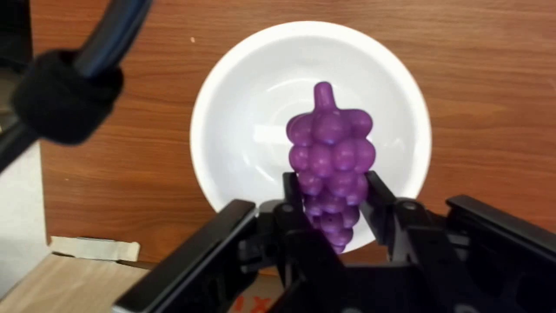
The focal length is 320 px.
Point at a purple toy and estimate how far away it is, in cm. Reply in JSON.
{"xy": [332, 152], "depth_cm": 15.0}
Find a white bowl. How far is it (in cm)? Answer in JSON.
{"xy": [300, 53], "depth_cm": 29.4}
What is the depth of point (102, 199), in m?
0.405
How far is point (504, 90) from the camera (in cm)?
32.9
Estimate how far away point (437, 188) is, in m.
0.357
